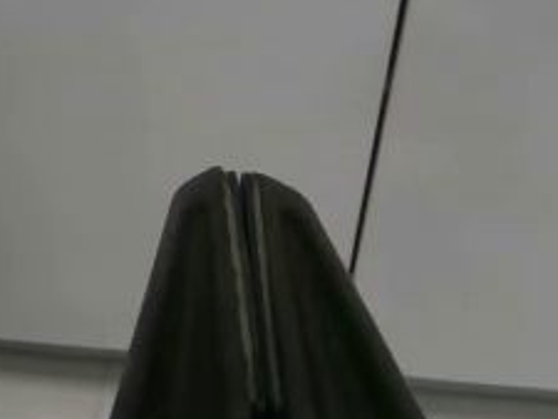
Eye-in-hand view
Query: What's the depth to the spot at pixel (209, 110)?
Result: About 520 millimetres.
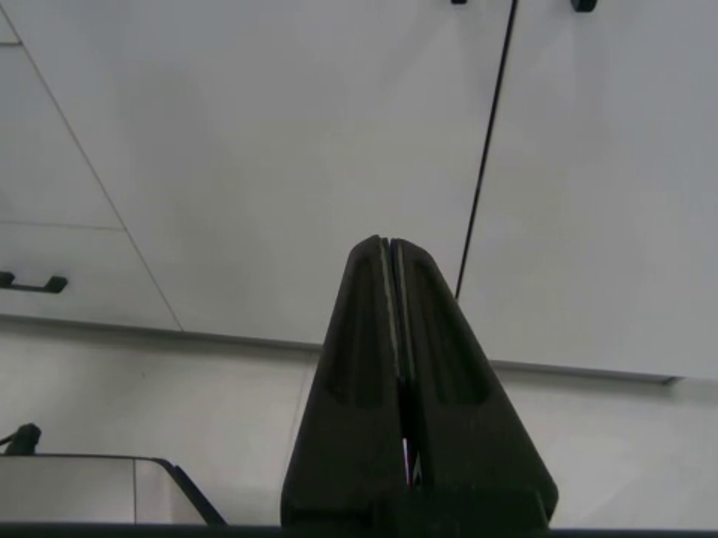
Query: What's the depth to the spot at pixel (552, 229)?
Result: About 540 millimetres.
